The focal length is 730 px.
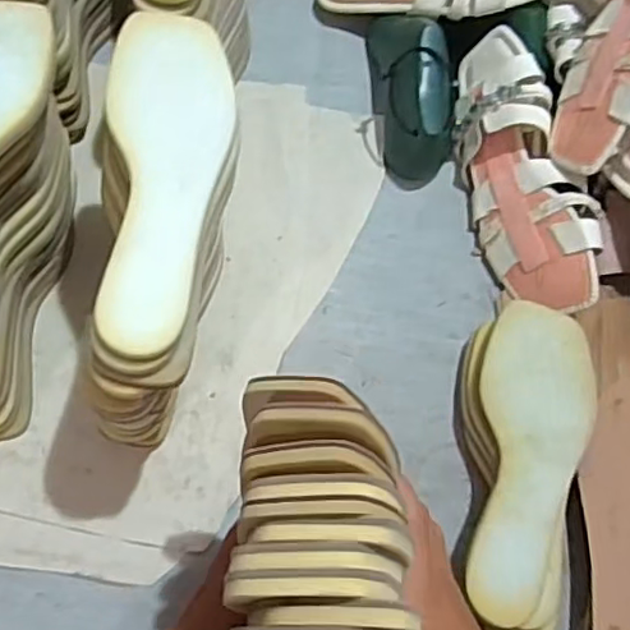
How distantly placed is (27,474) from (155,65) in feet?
1.061

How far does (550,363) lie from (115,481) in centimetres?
34.9

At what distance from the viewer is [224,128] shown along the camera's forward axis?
1.504ft

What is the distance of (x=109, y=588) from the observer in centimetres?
51.8

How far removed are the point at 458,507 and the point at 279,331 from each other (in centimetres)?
20.3

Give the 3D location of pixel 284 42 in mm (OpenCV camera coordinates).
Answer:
(-37, -287, 777)

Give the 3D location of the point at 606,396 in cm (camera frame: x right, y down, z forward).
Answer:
(23.2, 6.7, 63.2)

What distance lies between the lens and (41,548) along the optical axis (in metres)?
0.527

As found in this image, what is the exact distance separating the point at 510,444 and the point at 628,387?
0.131 meters

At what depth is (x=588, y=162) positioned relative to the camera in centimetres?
62.4

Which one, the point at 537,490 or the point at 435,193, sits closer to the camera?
the point at 537,490

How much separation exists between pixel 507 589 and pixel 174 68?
40.5cm

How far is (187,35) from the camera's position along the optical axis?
45.6 centimetres

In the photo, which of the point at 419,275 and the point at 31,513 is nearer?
the point at 31,513

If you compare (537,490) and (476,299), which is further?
(476,299)

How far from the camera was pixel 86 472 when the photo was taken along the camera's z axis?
558 millimetres

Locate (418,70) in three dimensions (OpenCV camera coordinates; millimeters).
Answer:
(88, -219, 677)

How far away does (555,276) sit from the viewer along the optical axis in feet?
2.117

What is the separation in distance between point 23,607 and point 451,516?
33.2 cm

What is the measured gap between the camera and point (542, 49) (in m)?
0.692

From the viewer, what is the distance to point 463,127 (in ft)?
2.325
